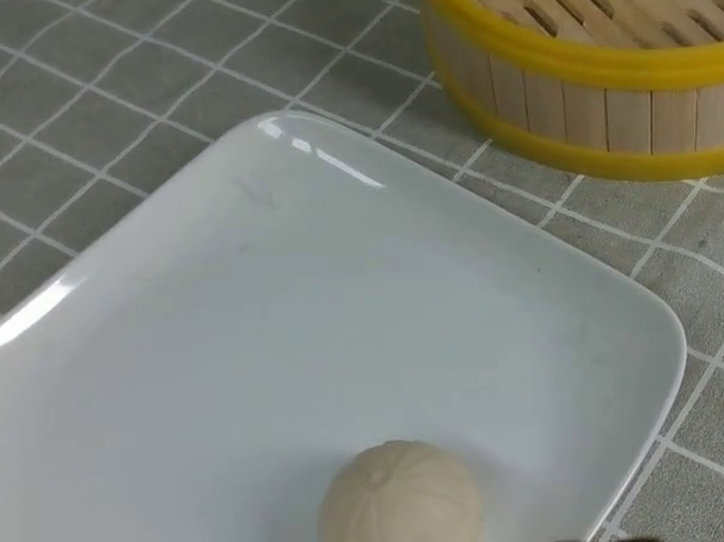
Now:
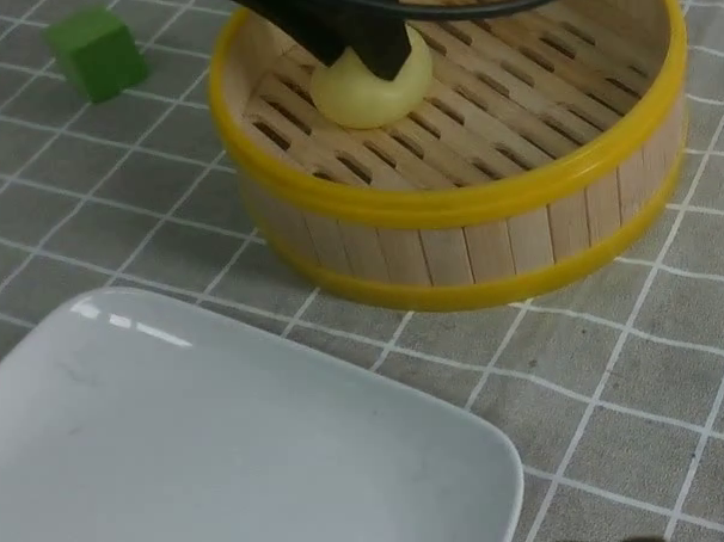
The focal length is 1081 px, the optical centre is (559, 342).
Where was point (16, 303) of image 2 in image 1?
[194, 116]
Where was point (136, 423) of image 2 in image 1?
[304, 248]
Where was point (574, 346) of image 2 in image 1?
out of view
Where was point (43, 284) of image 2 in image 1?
[222, 101]
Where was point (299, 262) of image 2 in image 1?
[476, 109]
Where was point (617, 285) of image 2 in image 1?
out of view
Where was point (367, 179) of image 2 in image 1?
[553, 32]
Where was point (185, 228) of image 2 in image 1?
[364, 63]
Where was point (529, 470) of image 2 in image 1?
[690, 350]
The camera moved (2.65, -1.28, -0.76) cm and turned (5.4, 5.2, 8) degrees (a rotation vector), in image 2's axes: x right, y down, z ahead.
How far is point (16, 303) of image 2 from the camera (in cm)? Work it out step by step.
Same point in image 1: (194, 116)
Lens distortion: small
Without the rotation = (194, 116) rotated by (-5.4, -5.2, -8) degrees = (65, 275)
Shift in x = 65 - 16 = 49 px
Pixels from centre = 65 - 559 = -494 px
Depth = (focal length * move right - pixels from centre * move ahead) / shift = (1081 * 2.65 - (-494) * (-0.76)) / 49 = (2864.65 - 375.44) / 49 = 2489.21 / 49 = 50.8 cm
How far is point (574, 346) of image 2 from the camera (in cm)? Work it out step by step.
Same point in image 1: out of view, so can't triangulate
Depth by eye ~ 46.1 cm
